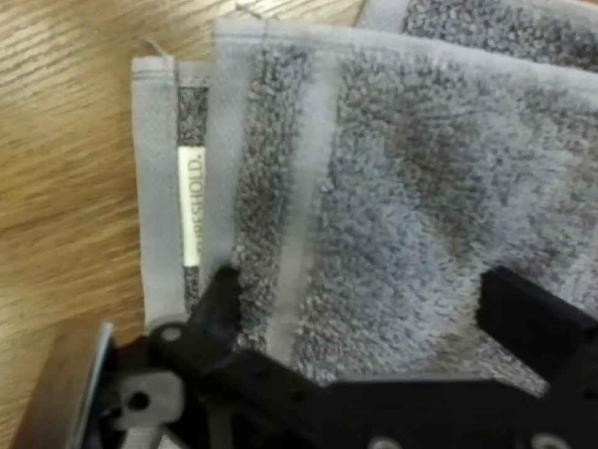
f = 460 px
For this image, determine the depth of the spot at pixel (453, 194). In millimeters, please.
153 mm

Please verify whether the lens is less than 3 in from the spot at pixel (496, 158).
nope

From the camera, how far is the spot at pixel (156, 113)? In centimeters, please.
15.2 cm

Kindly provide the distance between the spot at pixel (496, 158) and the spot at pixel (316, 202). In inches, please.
2.3 in

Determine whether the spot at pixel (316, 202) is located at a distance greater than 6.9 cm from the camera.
yep

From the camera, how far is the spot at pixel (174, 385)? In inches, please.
4.3 in

